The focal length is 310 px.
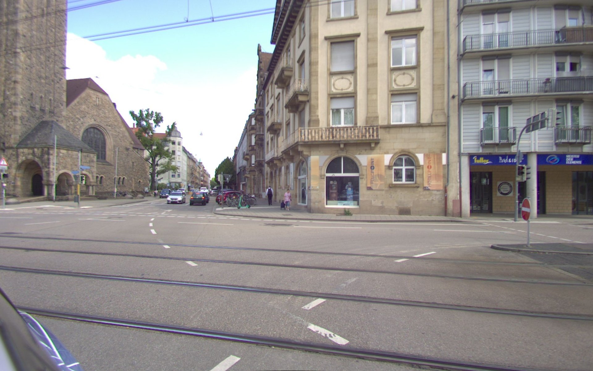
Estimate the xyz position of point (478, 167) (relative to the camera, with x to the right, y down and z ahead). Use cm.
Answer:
(1158, -102, 1914)

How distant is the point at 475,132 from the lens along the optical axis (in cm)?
1893

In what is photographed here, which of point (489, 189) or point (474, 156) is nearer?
point (474, 156)

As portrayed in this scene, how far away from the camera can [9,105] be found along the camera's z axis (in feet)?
130

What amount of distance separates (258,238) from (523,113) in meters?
17.7

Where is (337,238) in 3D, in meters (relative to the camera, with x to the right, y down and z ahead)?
(1.64, 1.91, 11.16)

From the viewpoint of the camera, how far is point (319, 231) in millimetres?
13976

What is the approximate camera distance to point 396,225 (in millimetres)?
17502

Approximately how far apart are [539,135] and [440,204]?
6.87 meters

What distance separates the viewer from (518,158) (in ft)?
56.6

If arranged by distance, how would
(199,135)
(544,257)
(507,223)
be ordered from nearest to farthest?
(544,257), (507,223), (199,135)

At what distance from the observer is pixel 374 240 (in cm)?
1058

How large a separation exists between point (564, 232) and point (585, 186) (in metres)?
11.9

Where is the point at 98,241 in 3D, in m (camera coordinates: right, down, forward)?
(-6.22, 1.79, 9.88)

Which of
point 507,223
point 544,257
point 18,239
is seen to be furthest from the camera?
point 507,223

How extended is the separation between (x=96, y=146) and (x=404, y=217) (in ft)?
181

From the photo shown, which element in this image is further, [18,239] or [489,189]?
[489,189]

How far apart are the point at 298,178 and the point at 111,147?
155ft

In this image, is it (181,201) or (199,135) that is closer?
(181,201)

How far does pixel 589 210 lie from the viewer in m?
21.4

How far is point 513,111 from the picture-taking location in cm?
1861

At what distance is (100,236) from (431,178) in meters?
17.7

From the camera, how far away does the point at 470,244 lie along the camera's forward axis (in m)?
9.94
